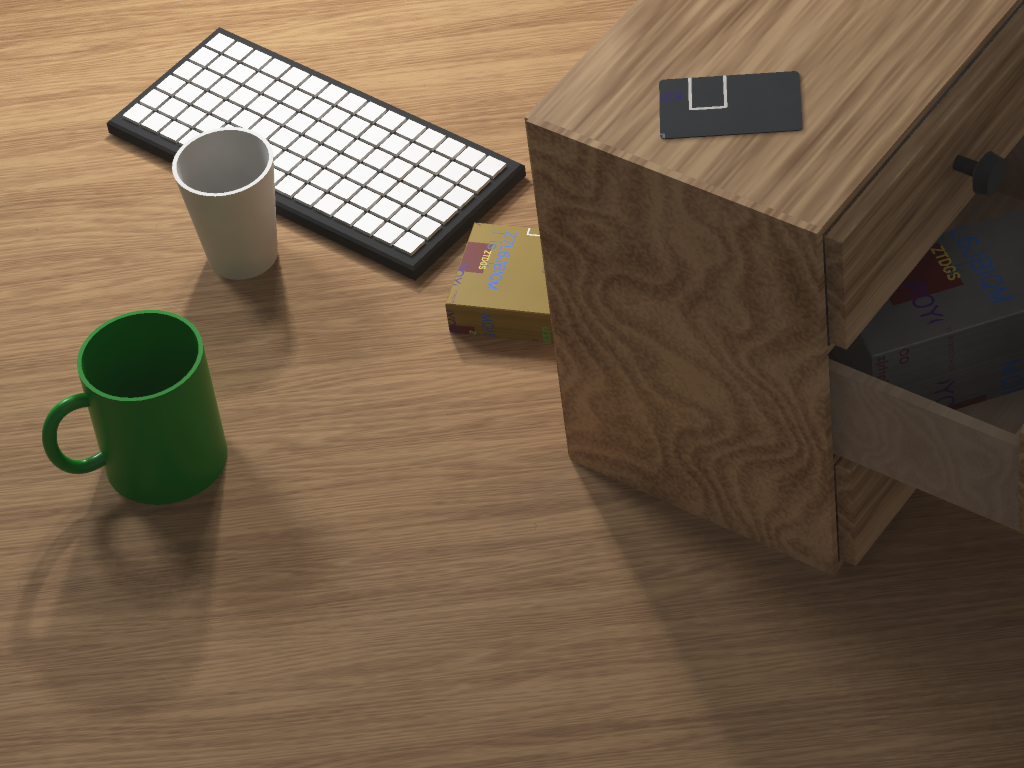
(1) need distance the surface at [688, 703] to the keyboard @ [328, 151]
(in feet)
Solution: 1.9 feet.
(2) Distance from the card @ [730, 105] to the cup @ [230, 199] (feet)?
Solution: 1.5 feet.
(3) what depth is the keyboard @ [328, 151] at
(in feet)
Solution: 8.2 feet.
